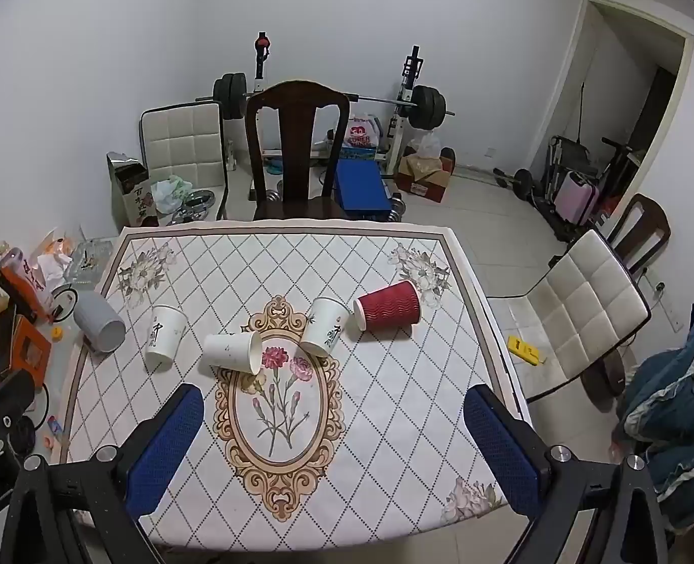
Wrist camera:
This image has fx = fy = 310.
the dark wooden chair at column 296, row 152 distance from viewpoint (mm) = 1219
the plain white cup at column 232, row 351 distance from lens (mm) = 458
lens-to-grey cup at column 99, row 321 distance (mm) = 428
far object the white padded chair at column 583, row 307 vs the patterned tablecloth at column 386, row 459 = white padded chair
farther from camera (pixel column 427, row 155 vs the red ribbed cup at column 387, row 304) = pixel column 427, row 155
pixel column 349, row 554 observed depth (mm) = 783
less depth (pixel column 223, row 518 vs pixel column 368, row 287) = pixel column 223, row 518
